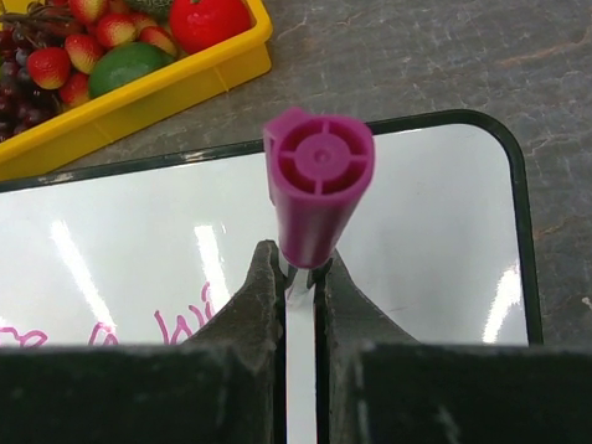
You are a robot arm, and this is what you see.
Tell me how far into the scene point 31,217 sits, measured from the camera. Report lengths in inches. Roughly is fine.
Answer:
Approximately 9 inches
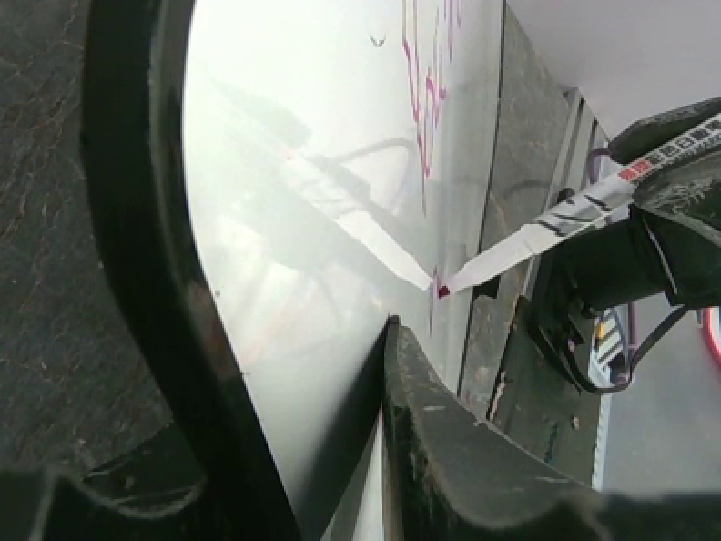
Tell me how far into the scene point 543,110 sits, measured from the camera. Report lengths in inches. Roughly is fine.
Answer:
Approximately 27 inches
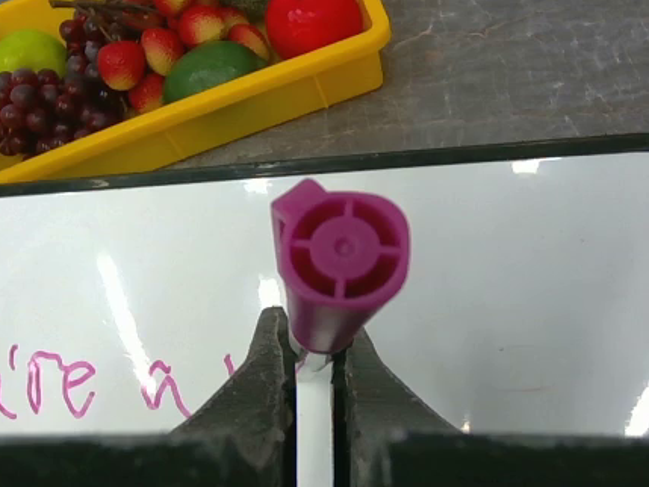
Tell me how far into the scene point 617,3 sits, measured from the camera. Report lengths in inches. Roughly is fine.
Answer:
Approximately 18 inches
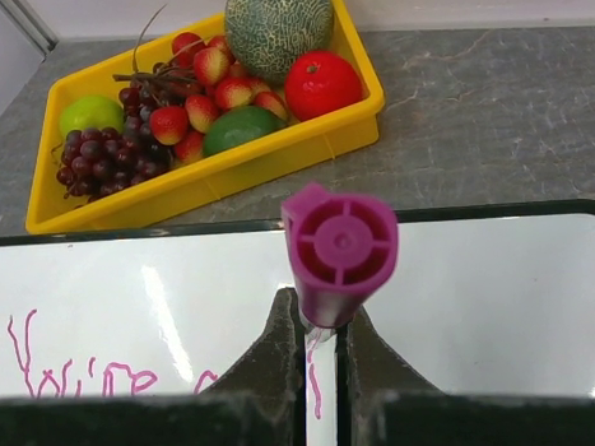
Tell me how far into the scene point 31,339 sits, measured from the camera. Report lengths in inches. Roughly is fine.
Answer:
Approximately 12 inches
